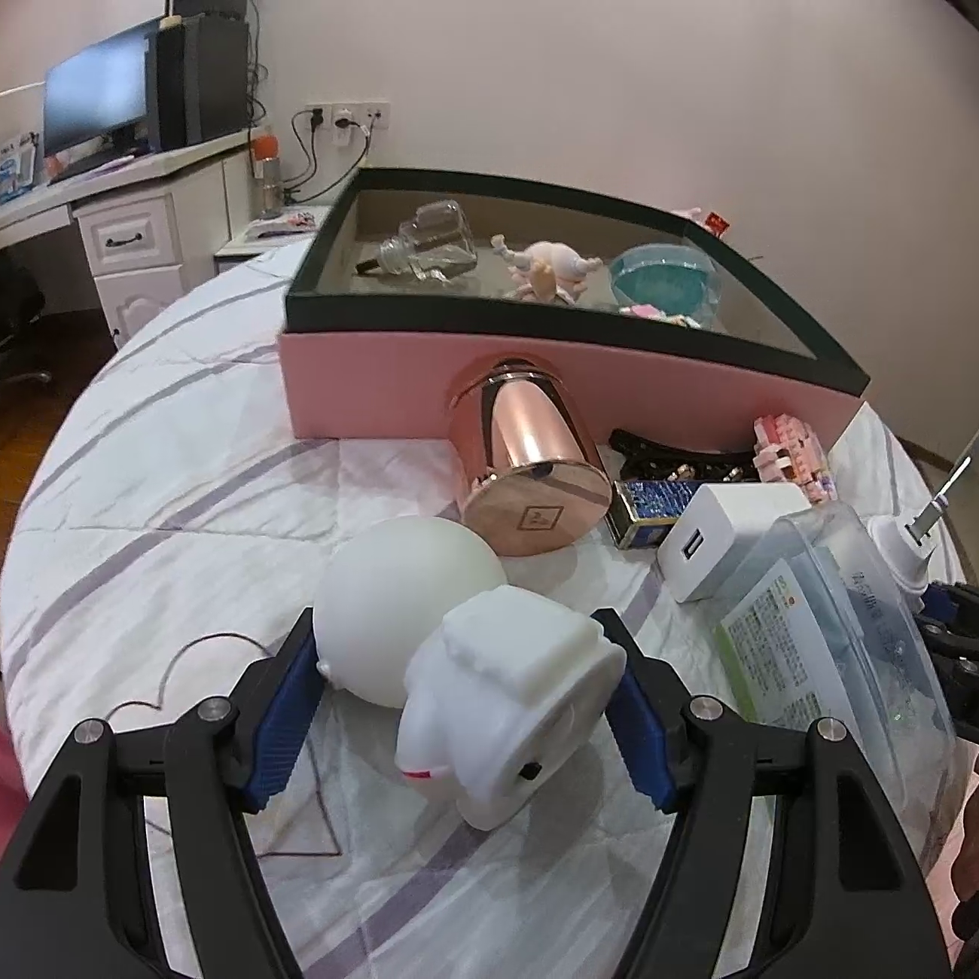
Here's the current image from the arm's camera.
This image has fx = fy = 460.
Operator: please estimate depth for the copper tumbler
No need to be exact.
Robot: 12 cm
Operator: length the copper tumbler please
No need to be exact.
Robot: 6 cm
